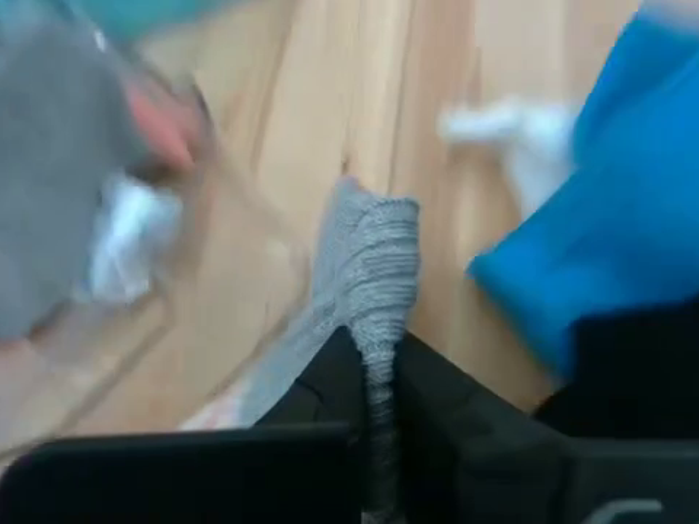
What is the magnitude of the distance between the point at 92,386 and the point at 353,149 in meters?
0.184

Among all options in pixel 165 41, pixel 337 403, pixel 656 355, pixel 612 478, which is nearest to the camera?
pixel 612 478

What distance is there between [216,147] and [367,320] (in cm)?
20.9

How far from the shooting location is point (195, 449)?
0.114 feet

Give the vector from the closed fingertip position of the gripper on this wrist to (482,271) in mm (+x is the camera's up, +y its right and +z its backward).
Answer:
(16, 46, -81)

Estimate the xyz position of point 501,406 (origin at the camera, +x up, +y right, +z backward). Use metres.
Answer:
(-0.021, 0.022, -0.068)

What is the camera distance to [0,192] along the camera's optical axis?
203 mm

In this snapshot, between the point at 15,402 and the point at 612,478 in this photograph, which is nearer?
the point at 612,478

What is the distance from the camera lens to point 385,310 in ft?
0.336

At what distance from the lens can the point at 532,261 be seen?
18.3 centimetres

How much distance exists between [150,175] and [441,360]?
0.241m

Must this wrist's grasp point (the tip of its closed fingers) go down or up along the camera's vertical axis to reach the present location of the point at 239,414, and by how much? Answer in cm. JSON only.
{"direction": "down", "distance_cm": 4.7}

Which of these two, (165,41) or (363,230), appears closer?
(363,230)

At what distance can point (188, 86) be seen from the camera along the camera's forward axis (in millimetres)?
302

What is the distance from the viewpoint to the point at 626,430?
140 millimetres

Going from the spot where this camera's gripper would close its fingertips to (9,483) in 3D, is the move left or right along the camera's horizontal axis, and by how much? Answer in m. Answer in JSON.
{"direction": "left", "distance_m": 0.033}

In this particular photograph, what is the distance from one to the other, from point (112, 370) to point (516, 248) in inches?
8.13

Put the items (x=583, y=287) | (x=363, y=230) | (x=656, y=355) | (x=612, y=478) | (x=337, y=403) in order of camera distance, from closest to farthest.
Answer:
(x=612, y=478)
(x=337, y=403)
(x=363, y=230)
(x=656, y=355)
(x=583, y=287)

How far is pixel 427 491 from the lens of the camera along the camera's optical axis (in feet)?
0.233

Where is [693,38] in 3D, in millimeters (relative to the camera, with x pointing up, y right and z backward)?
(80, 123, -170)

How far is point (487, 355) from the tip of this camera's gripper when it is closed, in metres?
0.093

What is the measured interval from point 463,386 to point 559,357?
111 millimetres

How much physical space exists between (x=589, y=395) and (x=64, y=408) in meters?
0.247

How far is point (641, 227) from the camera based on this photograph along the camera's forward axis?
16.4 centimetres

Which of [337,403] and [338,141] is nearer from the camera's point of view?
[337,403]

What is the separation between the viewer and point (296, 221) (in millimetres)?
239

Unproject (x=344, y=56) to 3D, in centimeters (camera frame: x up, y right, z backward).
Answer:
(11.8, -0.3, -27.0)
